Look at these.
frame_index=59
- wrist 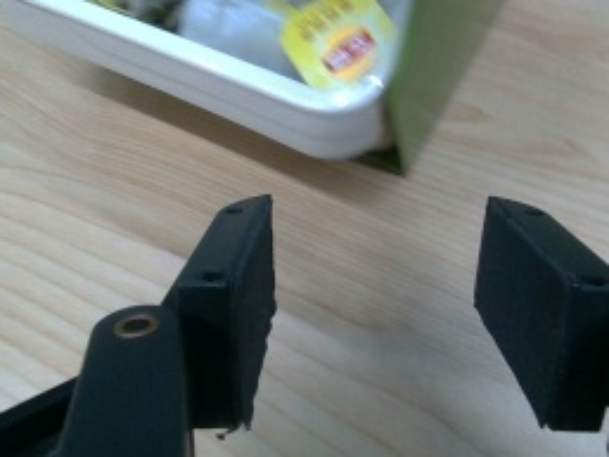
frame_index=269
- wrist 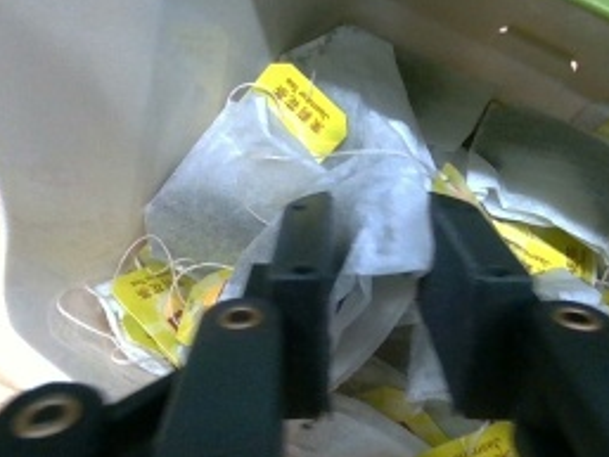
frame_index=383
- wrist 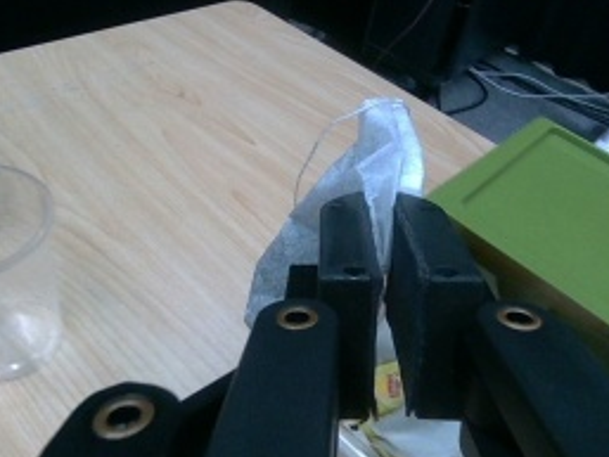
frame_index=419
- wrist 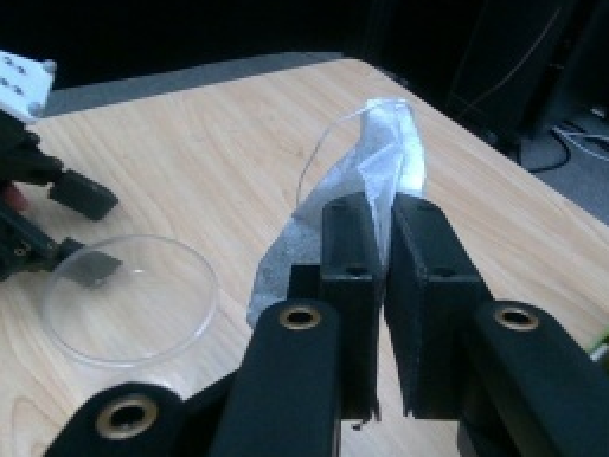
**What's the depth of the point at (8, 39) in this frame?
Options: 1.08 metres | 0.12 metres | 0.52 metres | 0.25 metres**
1.08 metres

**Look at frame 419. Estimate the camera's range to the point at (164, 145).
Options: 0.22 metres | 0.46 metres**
0.46 metres

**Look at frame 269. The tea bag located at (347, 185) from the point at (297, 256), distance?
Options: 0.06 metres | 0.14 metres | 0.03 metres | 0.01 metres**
0.03 metres

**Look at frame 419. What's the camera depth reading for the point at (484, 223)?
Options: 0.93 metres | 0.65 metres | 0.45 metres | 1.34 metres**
0.45 metres

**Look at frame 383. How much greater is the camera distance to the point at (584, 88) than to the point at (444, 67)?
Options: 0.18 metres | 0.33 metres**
0.33 metres

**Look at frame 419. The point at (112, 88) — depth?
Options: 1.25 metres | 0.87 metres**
1.25 metres

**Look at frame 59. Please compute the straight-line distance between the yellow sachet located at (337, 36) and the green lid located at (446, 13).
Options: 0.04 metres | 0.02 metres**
0.04 metres

